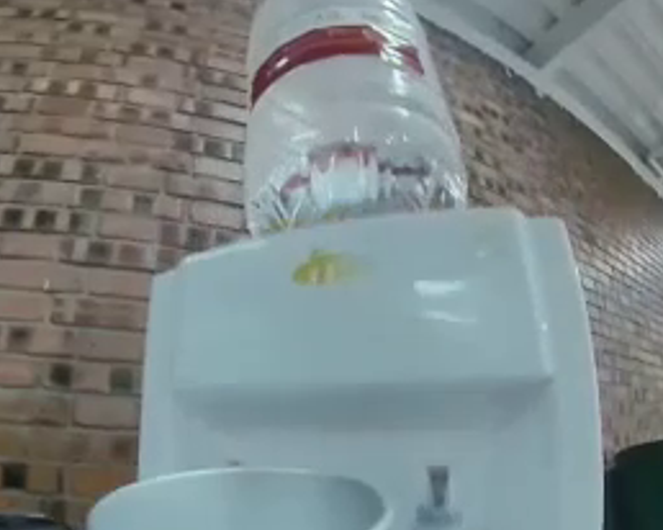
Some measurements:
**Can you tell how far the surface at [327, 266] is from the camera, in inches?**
9.8 in

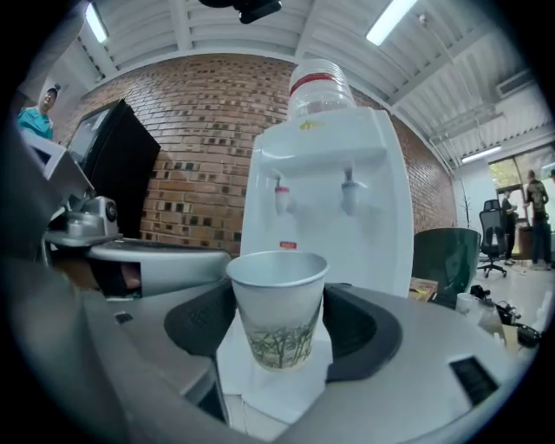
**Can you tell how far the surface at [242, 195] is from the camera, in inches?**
26.3 in

